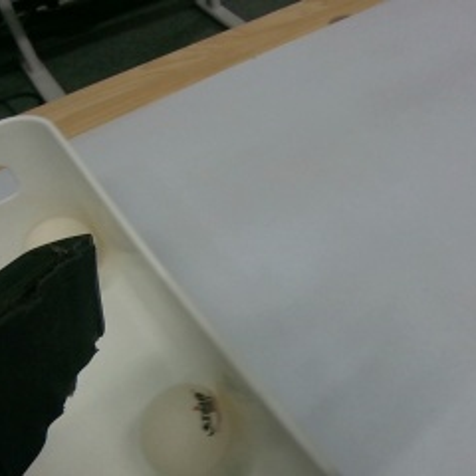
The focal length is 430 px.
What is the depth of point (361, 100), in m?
0.382
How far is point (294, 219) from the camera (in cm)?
30.0
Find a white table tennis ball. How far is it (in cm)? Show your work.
Position in the image: (189, 425)
Endpoints: (141, 430), (233, 430)
Apparent size = 233 - 141 = 92 px
Real size ≈ 4.3 cm
Distance from the camera = focal length * real size / apparent size = 430 * 4.3 / 92 = 20.1 cm
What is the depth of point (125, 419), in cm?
21.9
